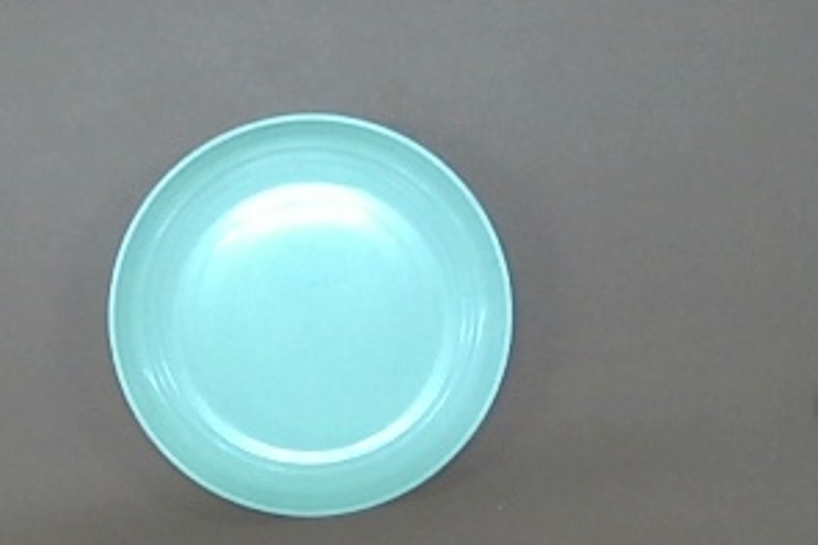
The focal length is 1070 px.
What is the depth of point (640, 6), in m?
0.53
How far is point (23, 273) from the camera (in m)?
0.55
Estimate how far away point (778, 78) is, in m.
0.53
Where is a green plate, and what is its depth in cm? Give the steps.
Position in the image: (307, 293)
Edges: (111, 315), (510, 315)
Size in the image = 510 - 111 = 399 px
Physical size: about 19.5 cm
Distance = focal length * physical size / size in the image = 1070 * 19.5 / 399 = 52.3 cm
